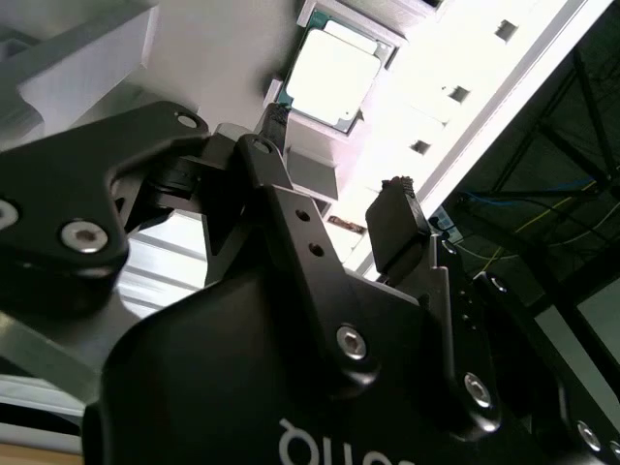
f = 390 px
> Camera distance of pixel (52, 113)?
12.5 cm
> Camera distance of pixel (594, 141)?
112.6 cm
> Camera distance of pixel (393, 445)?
6.5 cm
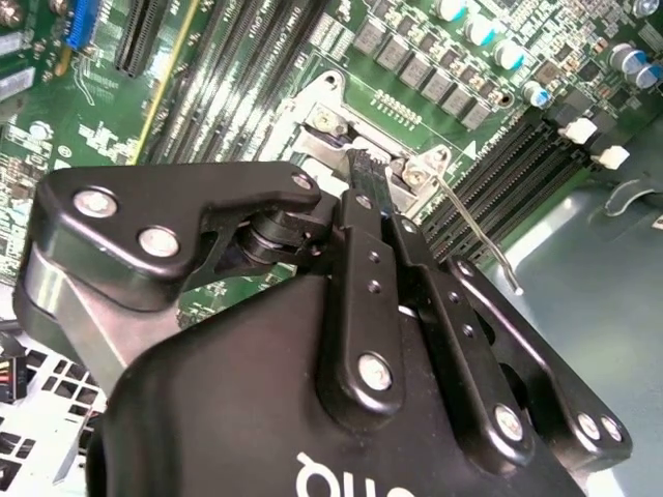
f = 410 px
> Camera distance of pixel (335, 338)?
7.2 cm
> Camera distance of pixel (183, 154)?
17.7 cm
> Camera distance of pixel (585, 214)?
18.5 cm
